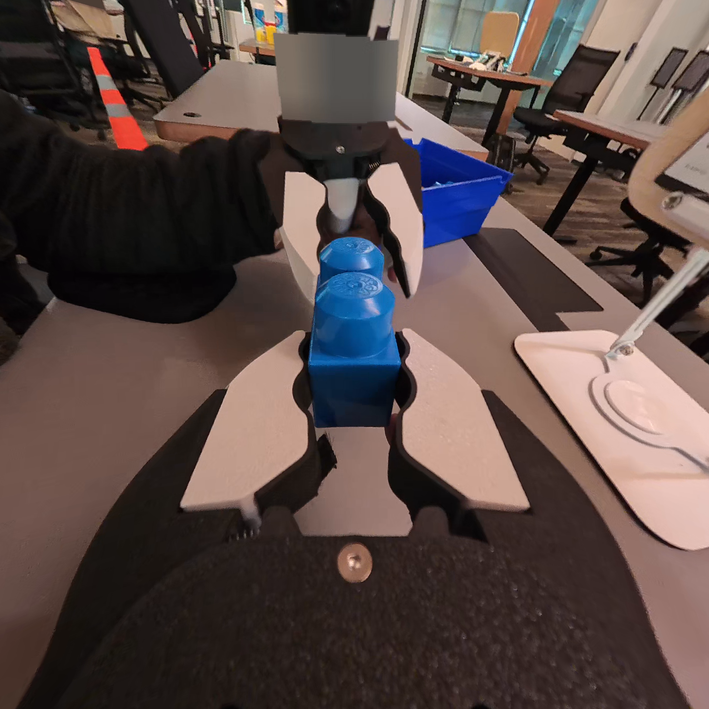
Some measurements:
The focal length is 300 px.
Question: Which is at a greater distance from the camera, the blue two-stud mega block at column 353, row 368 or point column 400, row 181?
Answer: point column 400, row 181

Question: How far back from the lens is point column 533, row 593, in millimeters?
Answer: approximately 46 millimeters

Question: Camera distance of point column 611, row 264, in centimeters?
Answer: approximately 188.1 centimeters

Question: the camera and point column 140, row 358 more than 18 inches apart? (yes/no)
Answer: no

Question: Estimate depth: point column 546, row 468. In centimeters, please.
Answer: approximately 6.9 centimeters

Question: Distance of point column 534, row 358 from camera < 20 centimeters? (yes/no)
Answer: no

